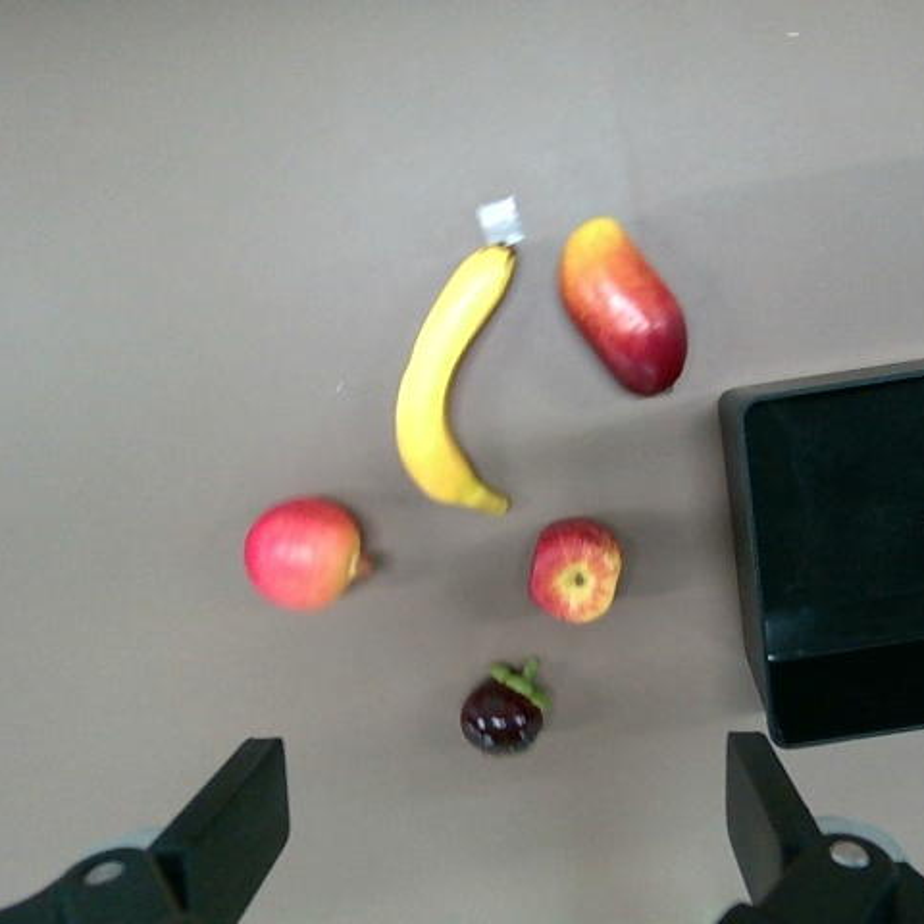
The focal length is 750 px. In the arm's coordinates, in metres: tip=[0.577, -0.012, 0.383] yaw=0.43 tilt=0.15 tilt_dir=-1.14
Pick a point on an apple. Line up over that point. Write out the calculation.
Apple: at (576, 572)
Spot straight below the gripper: (544, 430)
Offset right in the image ≈ 0.021 m
Offset up in the image ≈ -0.087 m
Image right, in the arm's axes = (cos(yaw), sin(yaw)) = (cos(0.43), sin(0.43)) = (0.909, 0.417)
Image up, in the arm's axes = (-sin(yaw), cos(yaw)) = (-0.417, 0.909)
Move = offset right · image right + offset up · image up = 0.021 · (0.909, 0.417) + (-0.087) · (-0.417, 0.909) = (0.055, -0.070) m
Goal = tip + move = (0.577, -0.012) + (0.055, -0.070) = (0.632, -0.082) m
Distance to move = √(0.055² + (-0.070)²) = 0.089 m
Lined up already (within 0.02 m)? 0.089 ≥ 0.02, so no
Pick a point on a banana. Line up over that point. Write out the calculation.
Banana: at (439, 387)
Spot straight below the gripper: (544, 430)
Offset right in the image ≈ -0.069 m
Offset up in the image ≈ 0.036 m
Image right, in the arm's axes = (cos(yaw), sin(yaw)) = (cos(0.43), sin(0.43)) = (0.909, 0.417)
Image up, in the arm's axes = (-sin(yaw), cos(yaw)) = (-0.417, 0.909)
Move = offset right · image right + offset up · image up = -0.069 · (0.909, 0.417) + 0.036 · (-0.417, 0.909) = (-0.078, 0.004) m
Goal = tip + move = (0.577, -0.012) + (-0.078, 0.004) = (0.499, -0.008) m
Distance to move = √((-0.078)² + 0.004²) = 0.078 m
Lined up already (within 0.02 m)? 0.078 ≥ 0.02, so no
